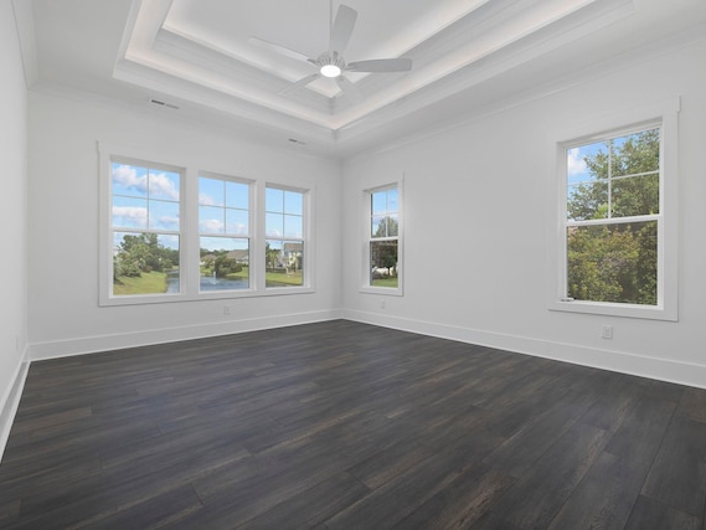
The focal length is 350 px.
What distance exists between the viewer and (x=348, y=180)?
6.26 meters

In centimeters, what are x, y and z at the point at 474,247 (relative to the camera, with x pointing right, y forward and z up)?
(150, 429, 21)

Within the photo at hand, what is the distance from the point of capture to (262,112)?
185 inches

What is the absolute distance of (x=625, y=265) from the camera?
10.7 feet

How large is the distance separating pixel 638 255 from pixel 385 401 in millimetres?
2715

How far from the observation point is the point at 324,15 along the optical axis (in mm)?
3372

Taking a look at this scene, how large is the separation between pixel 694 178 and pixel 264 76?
4453mm

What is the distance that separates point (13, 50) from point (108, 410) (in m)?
2.64

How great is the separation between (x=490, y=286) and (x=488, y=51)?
2.48m

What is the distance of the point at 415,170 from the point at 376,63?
6.97 feet

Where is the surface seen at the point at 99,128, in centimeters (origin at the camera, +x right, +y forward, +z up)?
(-283, 408, 153)

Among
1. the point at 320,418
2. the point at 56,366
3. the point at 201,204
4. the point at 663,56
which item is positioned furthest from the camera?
the point at 201,204

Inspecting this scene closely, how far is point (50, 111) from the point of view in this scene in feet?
12.5

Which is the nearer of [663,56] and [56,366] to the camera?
[663,56]

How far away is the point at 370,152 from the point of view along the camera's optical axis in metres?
5.77

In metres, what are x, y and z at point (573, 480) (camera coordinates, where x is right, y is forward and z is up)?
(1.01, 1.58, -0.99)

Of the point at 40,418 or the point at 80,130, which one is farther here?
the point at 80,130

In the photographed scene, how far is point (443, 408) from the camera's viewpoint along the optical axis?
2385mm

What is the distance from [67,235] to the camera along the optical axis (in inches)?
154

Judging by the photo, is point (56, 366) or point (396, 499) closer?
point (396, 499)

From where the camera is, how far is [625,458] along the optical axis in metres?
1.76

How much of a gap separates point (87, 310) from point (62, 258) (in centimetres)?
61

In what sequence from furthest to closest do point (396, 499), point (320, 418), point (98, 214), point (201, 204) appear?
point (201, 204) → point (98, 214) → point (320, 418) → point (396, 499)
